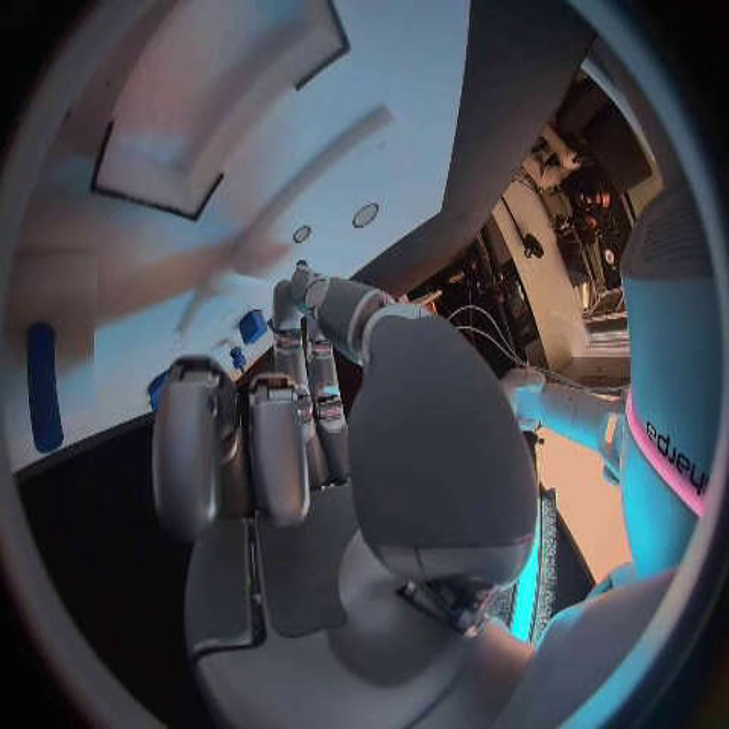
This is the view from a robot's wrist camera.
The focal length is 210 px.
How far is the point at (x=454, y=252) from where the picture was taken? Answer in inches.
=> I'd estimate 18.8 in.
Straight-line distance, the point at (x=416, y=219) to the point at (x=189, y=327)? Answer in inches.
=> About 9.2 in apart.
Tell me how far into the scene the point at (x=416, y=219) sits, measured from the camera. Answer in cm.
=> About 20.2 cm.
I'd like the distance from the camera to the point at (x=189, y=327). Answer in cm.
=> Looks like 12.3 cm.
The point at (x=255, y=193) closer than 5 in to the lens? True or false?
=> True.
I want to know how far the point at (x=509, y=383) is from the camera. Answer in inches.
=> The camera is 15.9 in from the point at (x=509, y=383).
